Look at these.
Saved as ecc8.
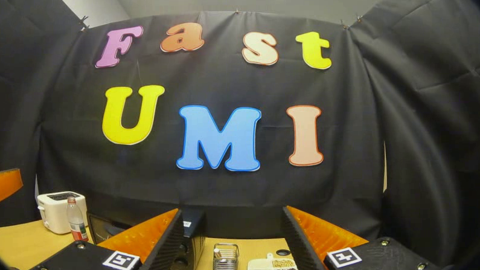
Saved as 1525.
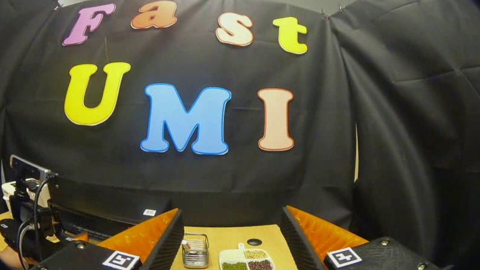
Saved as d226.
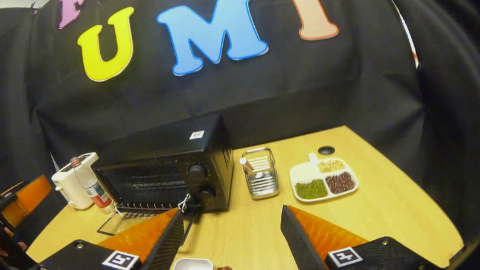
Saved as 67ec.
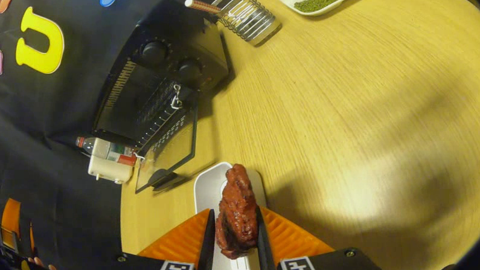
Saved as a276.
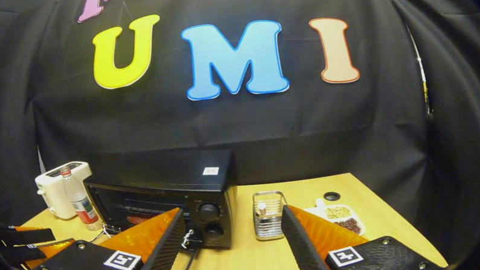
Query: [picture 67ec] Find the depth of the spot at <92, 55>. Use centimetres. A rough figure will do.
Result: 50
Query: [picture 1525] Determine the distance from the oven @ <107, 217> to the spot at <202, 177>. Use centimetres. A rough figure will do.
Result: 43
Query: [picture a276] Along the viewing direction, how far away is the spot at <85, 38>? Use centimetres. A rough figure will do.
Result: 54
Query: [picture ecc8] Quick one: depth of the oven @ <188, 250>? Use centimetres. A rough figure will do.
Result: 40
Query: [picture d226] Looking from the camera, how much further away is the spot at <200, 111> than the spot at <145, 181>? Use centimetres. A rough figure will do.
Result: 18
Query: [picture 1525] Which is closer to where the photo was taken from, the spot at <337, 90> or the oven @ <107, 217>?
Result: oven @ <107, 217>
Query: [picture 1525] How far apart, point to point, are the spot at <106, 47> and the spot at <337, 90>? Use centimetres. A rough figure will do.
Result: 116
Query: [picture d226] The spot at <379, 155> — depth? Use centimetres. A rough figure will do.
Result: 43
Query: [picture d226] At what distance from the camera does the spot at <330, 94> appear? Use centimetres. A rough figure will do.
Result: 64
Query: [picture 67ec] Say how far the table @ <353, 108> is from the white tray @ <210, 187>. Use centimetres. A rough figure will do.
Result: 18
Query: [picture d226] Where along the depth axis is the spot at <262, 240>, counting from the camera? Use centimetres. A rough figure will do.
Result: 31
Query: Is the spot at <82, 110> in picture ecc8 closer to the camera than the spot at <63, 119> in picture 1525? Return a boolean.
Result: false
